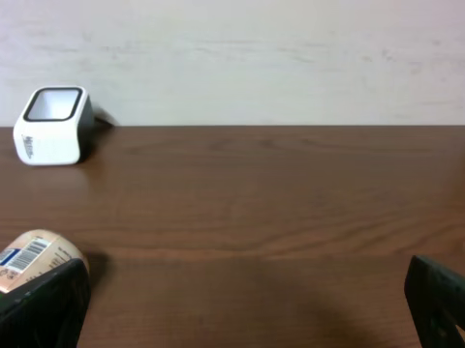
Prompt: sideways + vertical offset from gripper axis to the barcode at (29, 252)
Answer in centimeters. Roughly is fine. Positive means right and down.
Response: (-16, 8)

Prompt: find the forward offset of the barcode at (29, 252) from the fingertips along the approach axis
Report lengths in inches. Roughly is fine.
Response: 4

